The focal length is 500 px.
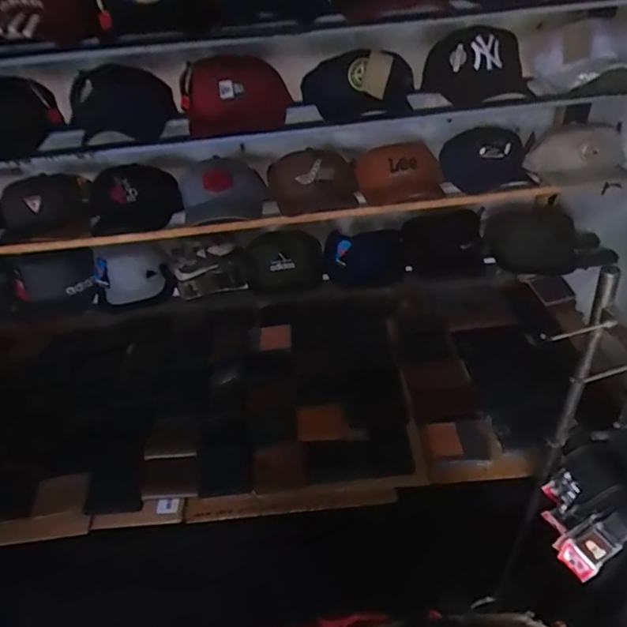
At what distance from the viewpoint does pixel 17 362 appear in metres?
1.462

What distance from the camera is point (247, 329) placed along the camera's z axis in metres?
1.426

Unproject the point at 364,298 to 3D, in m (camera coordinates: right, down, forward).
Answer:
(0.135, -0.041, 1.330)

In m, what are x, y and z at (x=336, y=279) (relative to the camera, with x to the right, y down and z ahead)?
(0.058, -0.085, 1.248)

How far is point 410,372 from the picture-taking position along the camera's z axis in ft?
4.016

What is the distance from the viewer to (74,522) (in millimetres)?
1019

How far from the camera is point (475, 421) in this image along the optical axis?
1102 millimetres

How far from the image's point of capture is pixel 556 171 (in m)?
1.079

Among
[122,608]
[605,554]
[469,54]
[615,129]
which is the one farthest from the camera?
[615,129]

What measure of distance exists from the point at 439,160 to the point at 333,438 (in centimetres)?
66.1

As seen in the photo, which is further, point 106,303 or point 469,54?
point 106,303

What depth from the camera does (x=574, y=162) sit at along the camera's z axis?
104.8cm

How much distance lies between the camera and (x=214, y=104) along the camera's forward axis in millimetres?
921

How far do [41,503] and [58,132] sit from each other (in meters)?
0.767

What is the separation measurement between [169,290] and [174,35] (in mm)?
556

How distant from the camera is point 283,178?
1.092 metres

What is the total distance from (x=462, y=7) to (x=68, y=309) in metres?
1.048

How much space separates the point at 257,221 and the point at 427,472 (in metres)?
0.625

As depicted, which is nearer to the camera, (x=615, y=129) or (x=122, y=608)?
(x=122, y=608)

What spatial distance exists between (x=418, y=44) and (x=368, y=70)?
0.947 ft

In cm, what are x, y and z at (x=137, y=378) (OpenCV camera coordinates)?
(-45.1, 16.7, 128.7)

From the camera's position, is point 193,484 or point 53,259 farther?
point 53,259

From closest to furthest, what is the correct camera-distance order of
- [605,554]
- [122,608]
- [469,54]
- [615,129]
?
1. [605,554]
2. [469,54]
3. [122,608]
4. [615,129]
